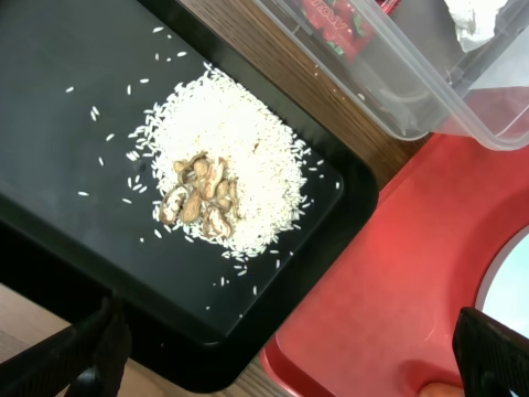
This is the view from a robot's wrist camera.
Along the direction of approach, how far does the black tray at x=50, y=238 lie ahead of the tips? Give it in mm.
~129 millimetres
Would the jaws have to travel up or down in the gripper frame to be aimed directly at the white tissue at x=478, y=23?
Up
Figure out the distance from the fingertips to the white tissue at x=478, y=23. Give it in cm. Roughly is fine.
~23 centimetres
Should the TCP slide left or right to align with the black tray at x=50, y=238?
Left
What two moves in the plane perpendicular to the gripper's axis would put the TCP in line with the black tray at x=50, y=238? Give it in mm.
160 millimetres left / 55 millimetres down
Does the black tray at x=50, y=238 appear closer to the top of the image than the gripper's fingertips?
Yes
